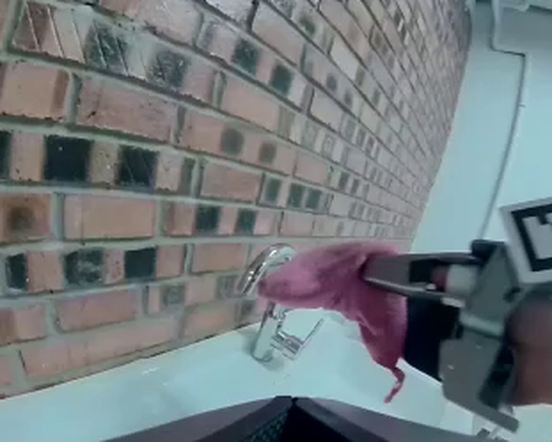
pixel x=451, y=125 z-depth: 144 cm
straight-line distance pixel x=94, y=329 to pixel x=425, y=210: 167 cm
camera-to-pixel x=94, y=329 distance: 29 cm
